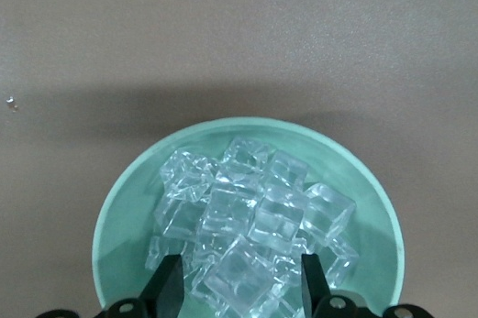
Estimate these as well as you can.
(1) How far is the pale green bowl at pixel (x=125, y=223) to the ice cube at pixel (x=240, y=278)?
Solution: around 6.4 centimeters
(2) Can the hand, opened 4.4 centimeters, get around the ice cube at pixel (x=240, y=278)? (yes/no)
Solution: yes
